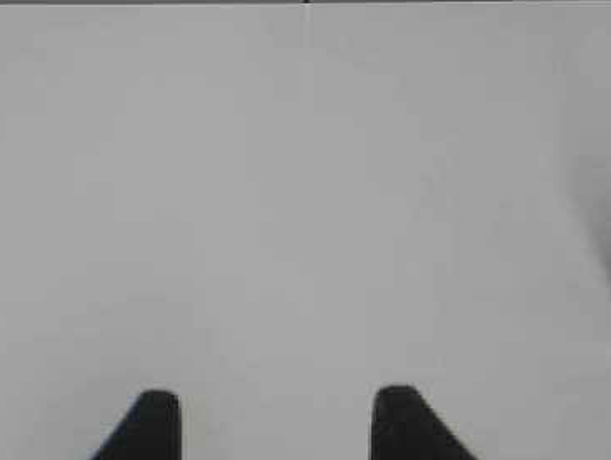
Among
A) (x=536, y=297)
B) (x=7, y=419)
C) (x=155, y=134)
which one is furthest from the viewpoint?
(x=155, y=134)

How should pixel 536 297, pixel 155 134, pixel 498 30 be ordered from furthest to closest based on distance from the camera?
pixel 498 30 → pixel 155 134 → pixel 536 297

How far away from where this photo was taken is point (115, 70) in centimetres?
63.6

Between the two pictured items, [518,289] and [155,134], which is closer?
[518,289]

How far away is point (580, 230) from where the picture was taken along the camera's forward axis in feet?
1.73

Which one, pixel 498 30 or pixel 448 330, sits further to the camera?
pixel 498 30

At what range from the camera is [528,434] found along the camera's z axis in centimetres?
42.0

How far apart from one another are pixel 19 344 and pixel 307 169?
8.73 inches

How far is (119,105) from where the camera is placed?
60.4 cm

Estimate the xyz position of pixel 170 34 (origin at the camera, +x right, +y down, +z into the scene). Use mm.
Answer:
(-113, -164, 679)

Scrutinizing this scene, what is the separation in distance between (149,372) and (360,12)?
1.338 feet

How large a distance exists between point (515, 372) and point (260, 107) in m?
0.27

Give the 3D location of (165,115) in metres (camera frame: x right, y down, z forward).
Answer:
(-0.103, -0.084, 0.596)

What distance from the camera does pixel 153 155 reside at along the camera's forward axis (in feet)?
1.85

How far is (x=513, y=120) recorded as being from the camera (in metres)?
0.61

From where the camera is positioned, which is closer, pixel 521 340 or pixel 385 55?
pixel 521 340

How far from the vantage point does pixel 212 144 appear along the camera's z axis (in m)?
0.57

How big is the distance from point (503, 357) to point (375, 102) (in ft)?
0.78

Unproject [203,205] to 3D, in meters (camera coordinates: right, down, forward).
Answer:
(-0.066, -0.016, 0.529)

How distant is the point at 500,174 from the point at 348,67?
0.16 metres

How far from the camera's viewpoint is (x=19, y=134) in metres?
0.57

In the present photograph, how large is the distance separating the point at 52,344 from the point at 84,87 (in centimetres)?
24.5

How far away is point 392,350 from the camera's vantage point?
0.45 m
